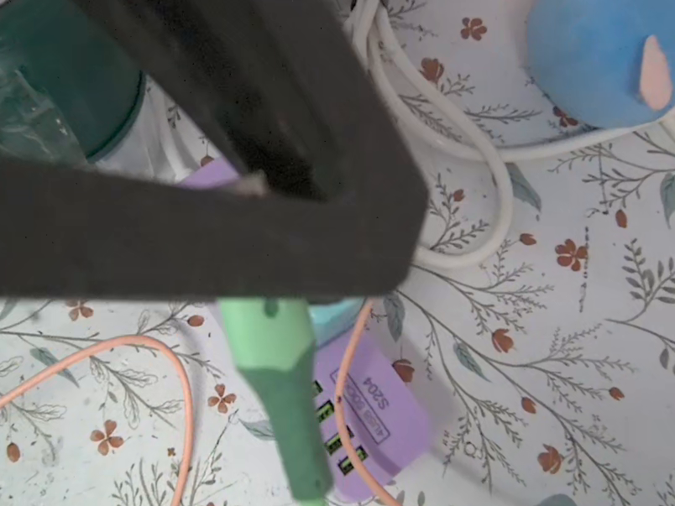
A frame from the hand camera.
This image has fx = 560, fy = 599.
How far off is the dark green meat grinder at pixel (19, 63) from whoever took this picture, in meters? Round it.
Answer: 0.19 meters
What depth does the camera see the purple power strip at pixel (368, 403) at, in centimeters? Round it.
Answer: 24 centimeters
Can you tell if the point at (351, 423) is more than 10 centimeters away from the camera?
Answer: yes
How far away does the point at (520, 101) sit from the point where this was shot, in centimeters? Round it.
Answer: 34 centimeters
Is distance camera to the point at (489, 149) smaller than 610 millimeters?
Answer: yes
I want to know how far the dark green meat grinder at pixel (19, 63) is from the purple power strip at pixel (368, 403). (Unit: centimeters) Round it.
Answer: 18 centimeters
